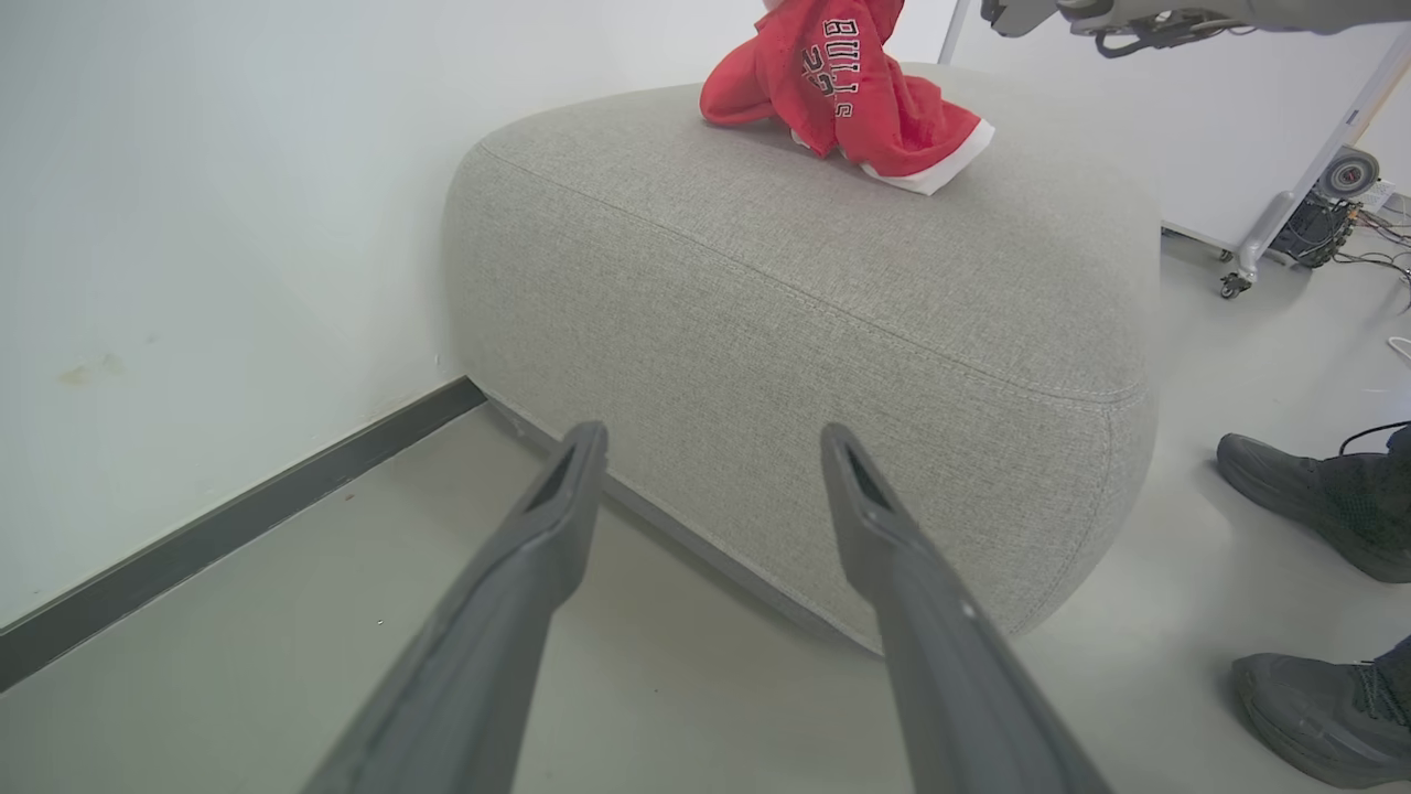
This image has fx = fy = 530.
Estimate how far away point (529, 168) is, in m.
0.384
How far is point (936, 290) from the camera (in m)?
0.304
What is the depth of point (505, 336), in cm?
43.9
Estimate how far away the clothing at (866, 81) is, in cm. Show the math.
Real span ≈ 18.3 cm
Edges: (748, 41), (988, 123)
Span in the image = √((988 − 748)² + (123 − 41)²) = 254 px
Depth = focal length × real span ÷ span in the image = 530 × 18.3 ÷ 254 = 38.2 cm
